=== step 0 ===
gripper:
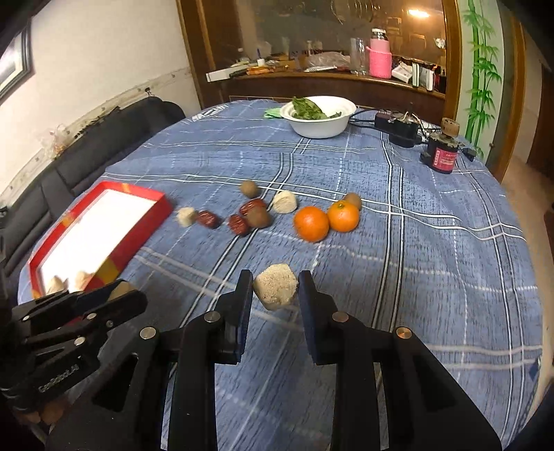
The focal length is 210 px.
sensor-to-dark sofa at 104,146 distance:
0.902 m
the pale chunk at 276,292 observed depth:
0.111 m
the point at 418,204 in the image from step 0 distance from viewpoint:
0.217 m
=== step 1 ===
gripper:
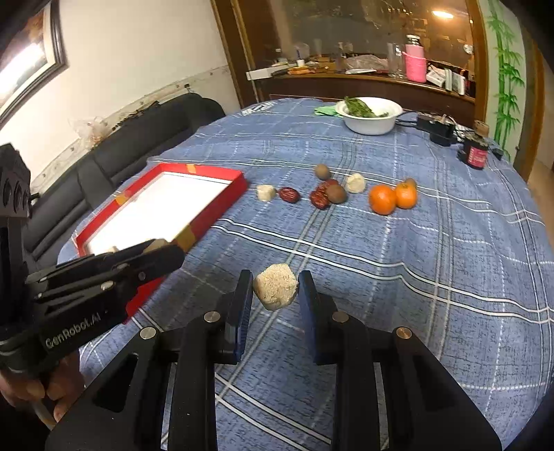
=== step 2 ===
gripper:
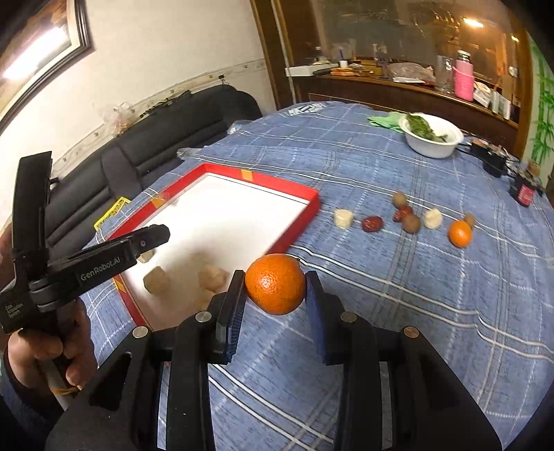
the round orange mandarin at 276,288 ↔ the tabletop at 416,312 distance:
0.153 m
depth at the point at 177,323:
0.194 m
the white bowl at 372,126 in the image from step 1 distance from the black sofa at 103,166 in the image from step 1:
1.332 m
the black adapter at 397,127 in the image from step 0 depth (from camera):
0.310 m
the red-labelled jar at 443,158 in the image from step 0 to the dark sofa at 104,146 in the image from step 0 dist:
1.484 m
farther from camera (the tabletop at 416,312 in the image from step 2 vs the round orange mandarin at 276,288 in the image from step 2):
the tabletop
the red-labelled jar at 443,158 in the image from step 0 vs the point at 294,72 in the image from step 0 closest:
the red-labelled jar at 443,158 in the image from step 0
